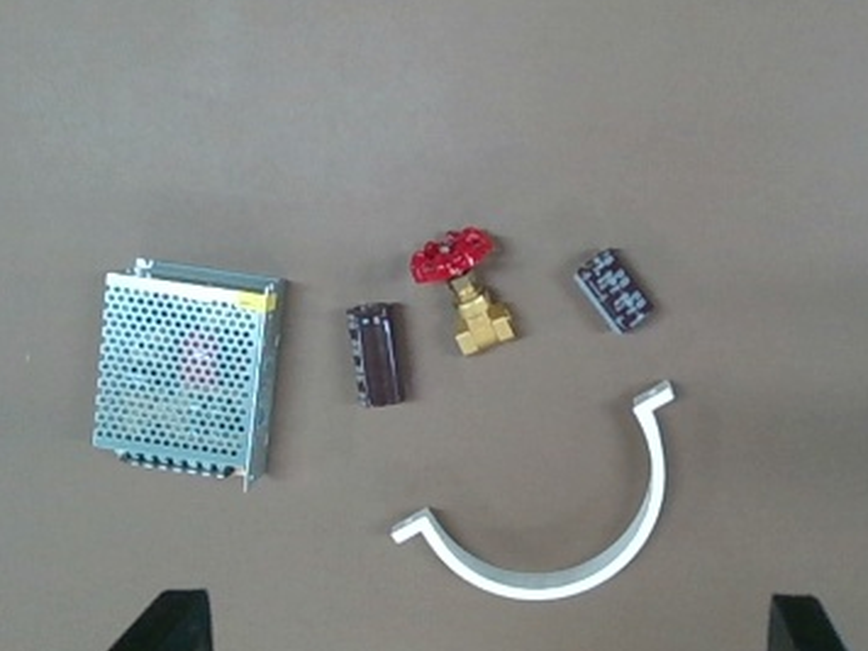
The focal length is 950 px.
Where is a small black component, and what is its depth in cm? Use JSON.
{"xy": [371, 325], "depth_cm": 58.5}
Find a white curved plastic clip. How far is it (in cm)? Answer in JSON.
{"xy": [518, 583], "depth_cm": 60.6}
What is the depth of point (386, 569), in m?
0.624
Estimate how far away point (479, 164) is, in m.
0.593
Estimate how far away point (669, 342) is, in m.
0.601
